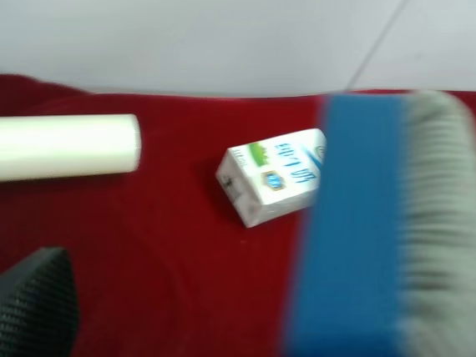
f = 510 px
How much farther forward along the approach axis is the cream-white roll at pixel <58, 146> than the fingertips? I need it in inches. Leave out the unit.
10.5
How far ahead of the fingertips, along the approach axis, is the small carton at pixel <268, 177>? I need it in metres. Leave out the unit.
0.305
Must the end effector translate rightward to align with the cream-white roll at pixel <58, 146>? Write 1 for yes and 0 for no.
0
